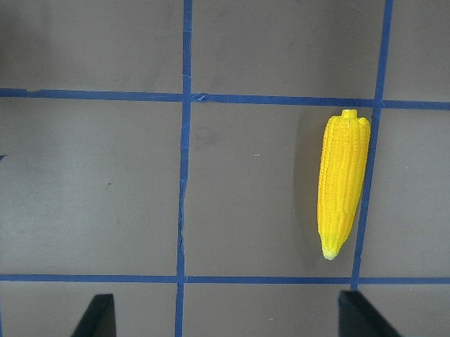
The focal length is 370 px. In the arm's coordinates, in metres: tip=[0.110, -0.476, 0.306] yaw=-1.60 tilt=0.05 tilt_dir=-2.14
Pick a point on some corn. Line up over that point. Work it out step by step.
Corn: at (347, 137)
Going straight down, the gripper lands at: (197, 181)
Gap right in the picture ≈ 0.167 m
Gap up in the picture ≈ 0.055 m
Picture right, in the arm's axes = (cos(yaw), sin(yaw)) = (cos(-1.60), sin(-1.60)) = (-0.029, -1.000)
Picture up, in the arm's axes = (-sin(yaw), cos(yaw)) = (1.000, -0.029)
Move = gap right · picture right + gap up · picture up = 0.167 · (-0.029, -1.000) + 0.055 · (1.000, -0.029) = (0.050, -0.169) m
Goal = tip + move = (0.110, -0.476) + (0.050, -0.169) = (0.160, -0.645) m
Distance to move = √(0.050² + (-0.169)²) = 0.176 m
Lined up to begin with (within 0.02 m)? 0.176 ≥ 0.02, so no
